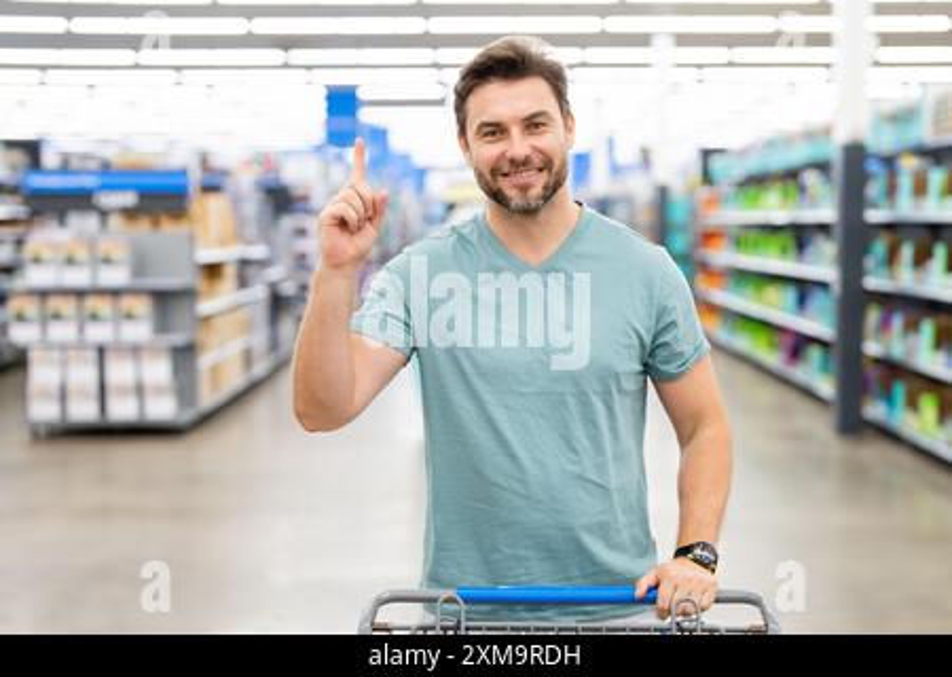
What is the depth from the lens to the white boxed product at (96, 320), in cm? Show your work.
Edge pixels: (99, 293), (99, 342)
Physical span across the line of sight ≈ 33.4 cm
Span in pixels = 342 - 293 = 49 px
Focal length ≈ 1220 px
Depth = focal length · physical span / span in pixels = 1220 · 33.4 / 49 = 831.6 cm
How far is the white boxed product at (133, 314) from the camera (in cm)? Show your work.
Edge pixels: (135, 293), (135, 341)
Physical span across the line of sight ≈ 33.3 cm
Span in pixels = 341 - 293 = 48 px
Depth = focal length · physical span / span in pixels = 1220 · 33.3 / 48 = 846.4 cm
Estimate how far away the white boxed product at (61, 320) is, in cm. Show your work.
Edge pixels: (61, 294), (61, 341)
Physical span across the line of sight ≈ 32.9 cm
Span in pixels = 341 - 294 = 47 px
Depth = focal length · physical span / span in pixels = 1220 · 32.9 / 47 = 854.0 cm
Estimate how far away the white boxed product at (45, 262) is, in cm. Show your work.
Edge pixels: (43, 231), (43, 286)
Physical span across the line of sight ≈ 37.6 cm
Span in pixels = 286 - 231 = 55 px
Depth = focal length · physical span / span in pixels = 1220 · 37.6 / 55 = 834.0 cm
